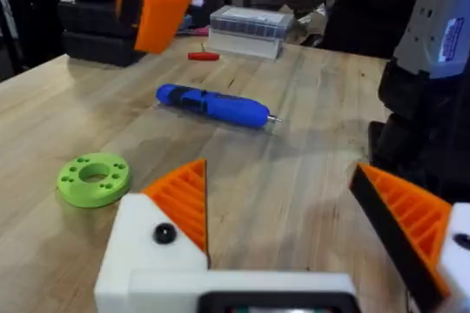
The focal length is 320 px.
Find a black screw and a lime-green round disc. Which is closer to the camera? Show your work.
Black screw: at (164, 231), depth: about 13.3 cm
Lime-green round disc: at (95, 176), depth: about 41.9 cm
Comparison: 13.3 < 41.9
Closer: black screw
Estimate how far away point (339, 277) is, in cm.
10.3
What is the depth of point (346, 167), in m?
0.467
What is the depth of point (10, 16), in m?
2.297
